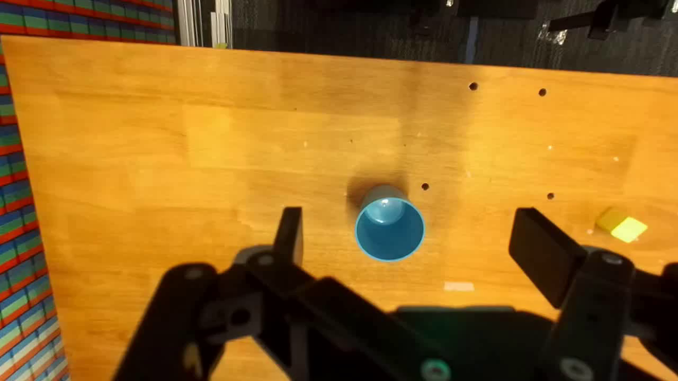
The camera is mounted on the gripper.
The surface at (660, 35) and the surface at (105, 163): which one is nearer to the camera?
The surface at (105, 163).
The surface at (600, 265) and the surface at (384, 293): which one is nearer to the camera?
The surface at (600, 265).
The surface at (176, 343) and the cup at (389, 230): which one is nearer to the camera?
The surface at (176, 343).
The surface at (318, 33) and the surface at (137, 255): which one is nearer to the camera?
The surface at (137, 255).
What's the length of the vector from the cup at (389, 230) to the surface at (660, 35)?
1194 millimetres
